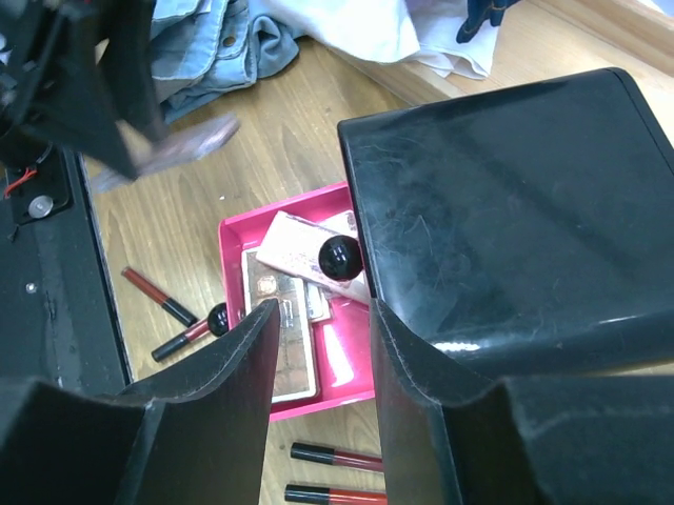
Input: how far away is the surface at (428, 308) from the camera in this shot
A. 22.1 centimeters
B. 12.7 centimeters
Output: A
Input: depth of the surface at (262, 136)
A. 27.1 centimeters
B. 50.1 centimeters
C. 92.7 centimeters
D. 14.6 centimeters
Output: B
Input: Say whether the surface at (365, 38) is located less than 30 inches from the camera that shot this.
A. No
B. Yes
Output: B
